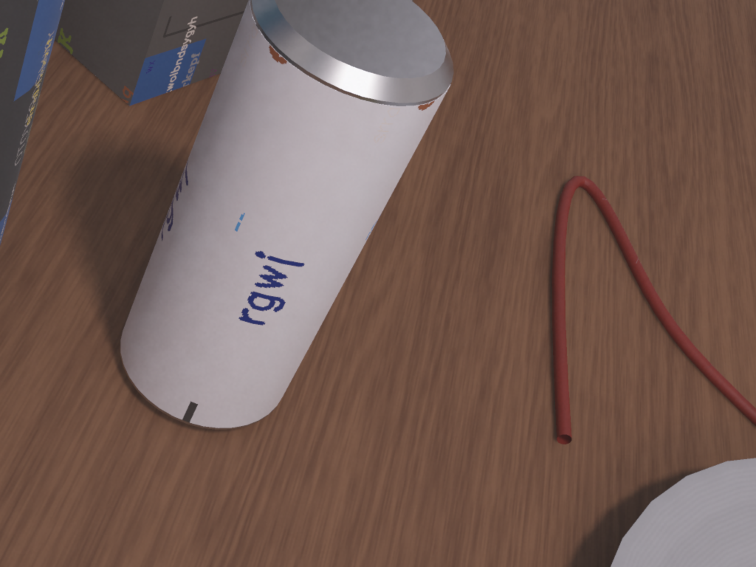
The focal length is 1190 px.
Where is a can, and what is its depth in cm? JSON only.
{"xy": [279, 200], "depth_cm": 29.4}
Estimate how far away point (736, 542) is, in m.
0.393
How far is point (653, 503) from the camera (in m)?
0.379
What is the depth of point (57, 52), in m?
0.456
